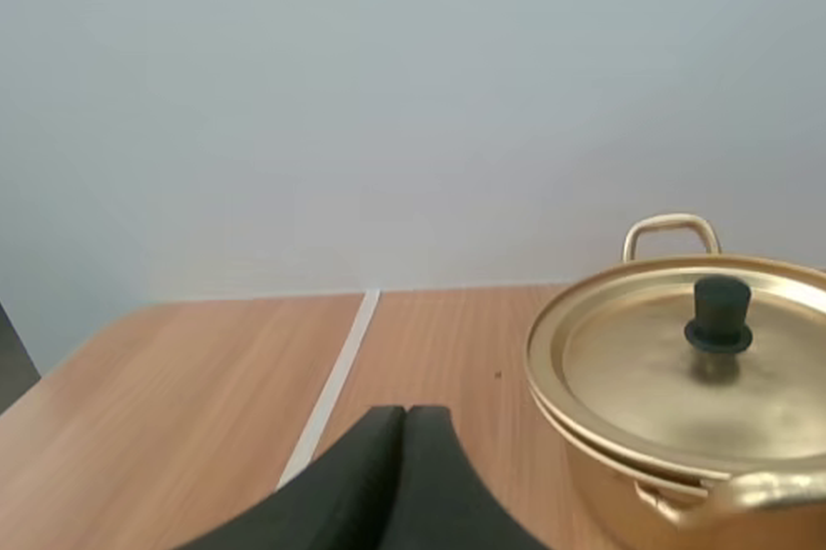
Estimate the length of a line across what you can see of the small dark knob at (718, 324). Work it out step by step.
Real size ~ 3.2 cm
Opposite edges: (718, 275), (718, 352)
Apparent size = 352 - 275 = 77 px
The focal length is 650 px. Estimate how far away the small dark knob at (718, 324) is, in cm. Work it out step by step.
Distance = focal length * real size / apparent size = 650 * 3.2 / 77 = 27.0 cm
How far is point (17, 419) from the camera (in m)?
0.411
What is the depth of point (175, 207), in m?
0.498
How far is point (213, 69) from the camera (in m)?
0.444
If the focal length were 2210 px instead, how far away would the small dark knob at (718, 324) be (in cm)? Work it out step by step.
Distance = focal length * real size / apparent size = 2210 * 3.2 / 77 = 91.8 cm
